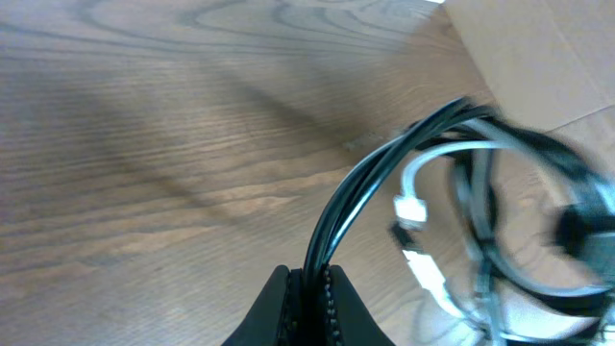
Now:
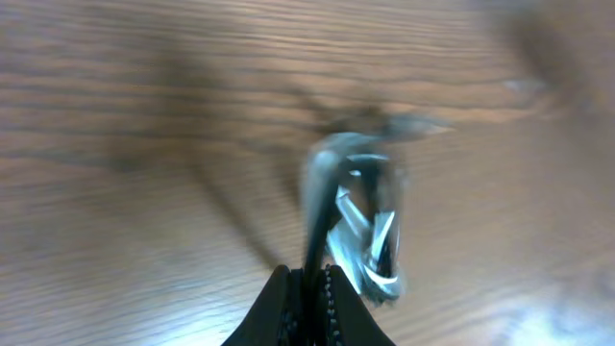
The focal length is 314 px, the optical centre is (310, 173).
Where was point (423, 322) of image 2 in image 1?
out of view
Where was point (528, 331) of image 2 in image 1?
out of view
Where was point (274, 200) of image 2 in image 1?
[122, 305]
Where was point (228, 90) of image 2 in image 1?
[65, 215]
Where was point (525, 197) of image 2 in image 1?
[372, 238]
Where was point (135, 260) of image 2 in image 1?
out of view
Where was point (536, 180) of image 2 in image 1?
[381, 220]
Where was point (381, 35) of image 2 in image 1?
[221, 130]
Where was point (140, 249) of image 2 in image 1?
out of view
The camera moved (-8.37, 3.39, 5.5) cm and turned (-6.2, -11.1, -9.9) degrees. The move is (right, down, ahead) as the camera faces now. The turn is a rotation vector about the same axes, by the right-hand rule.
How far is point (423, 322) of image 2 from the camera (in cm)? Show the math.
Match in image 1: out of view, so can't triangulate
Depth ~ 24.8 cm
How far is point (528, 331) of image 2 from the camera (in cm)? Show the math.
Match in image 1: out of view, so can't triangulate
Depth ~ 29.2 cm
